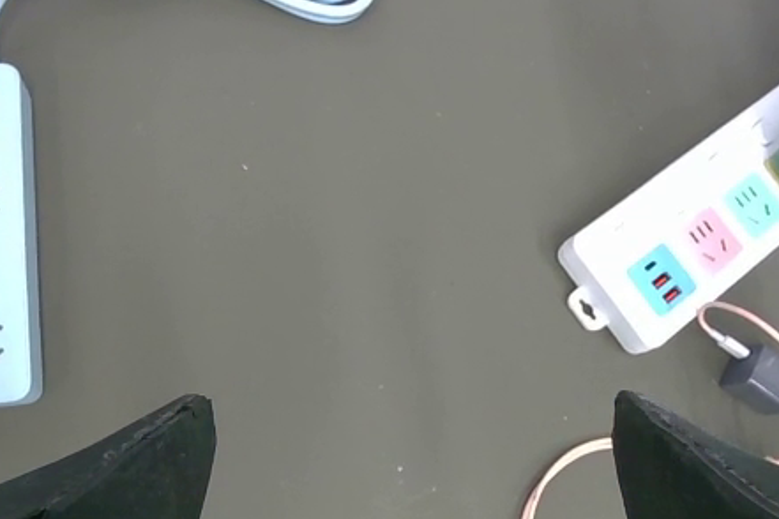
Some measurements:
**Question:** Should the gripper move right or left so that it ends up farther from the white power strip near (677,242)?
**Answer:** Left.

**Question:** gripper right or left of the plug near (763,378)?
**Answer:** Left.

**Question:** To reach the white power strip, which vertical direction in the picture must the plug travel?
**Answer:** Up.

